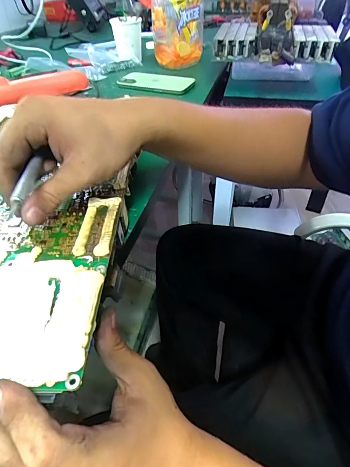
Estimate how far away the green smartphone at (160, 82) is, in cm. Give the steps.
Opposite edges: (120, 79), (192, 87)
True size across the line of sight ≈ 14.0 cm
Apparent size = √((192 - 120)² + (87 - 79)²) = 72 px
Focal length ≈ 310 px
Depth = focal length × true size / apparent size = 310 × 14.0 / 72 = 60.3 cm
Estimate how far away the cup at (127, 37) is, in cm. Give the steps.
Opposite edges: (127, 16), (127, 59)
True size across the line of sight ≈ 9.6 cm
Apparent size = 59 - 16 = 43 px
Depth = focal length × true size / apparent size = 310 × 9.6 / 43 = 69.2 cm
